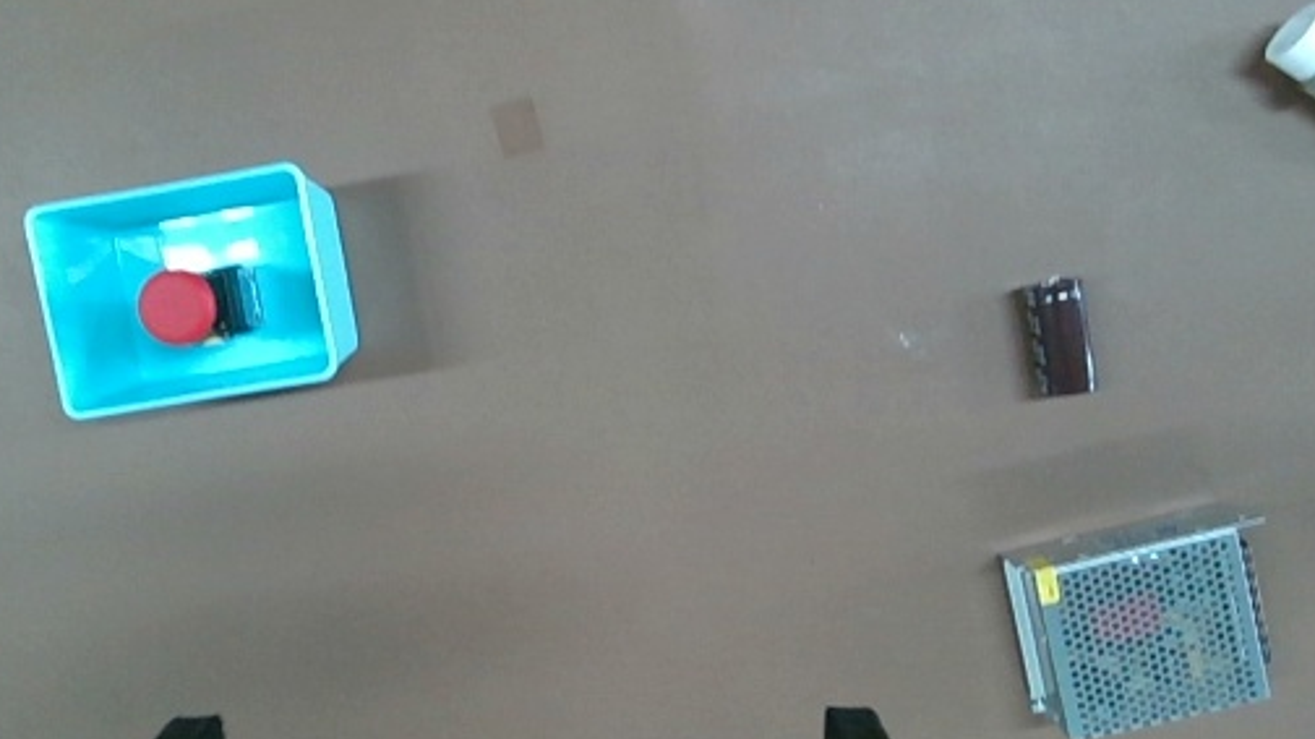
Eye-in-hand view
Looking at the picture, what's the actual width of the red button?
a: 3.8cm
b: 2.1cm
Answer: a
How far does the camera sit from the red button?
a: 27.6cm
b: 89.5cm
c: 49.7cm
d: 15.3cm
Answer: c
